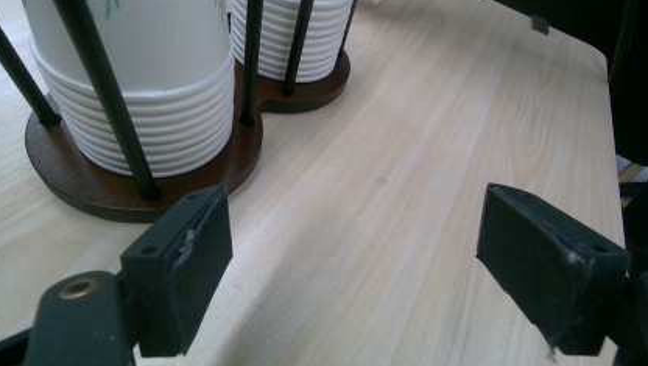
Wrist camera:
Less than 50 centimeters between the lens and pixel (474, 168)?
Yes.

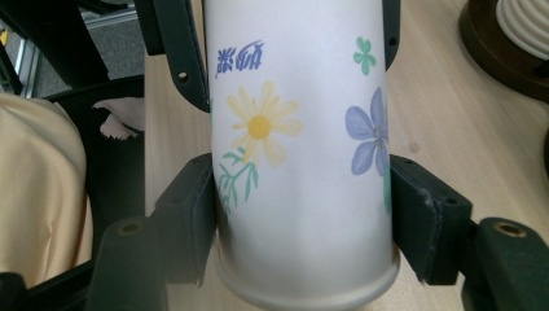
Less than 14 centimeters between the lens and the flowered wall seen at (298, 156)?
Yes.

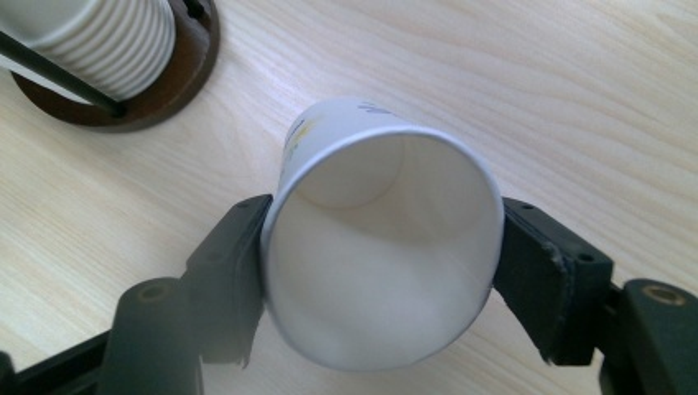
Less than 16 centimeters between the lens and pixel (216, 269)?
Yes.

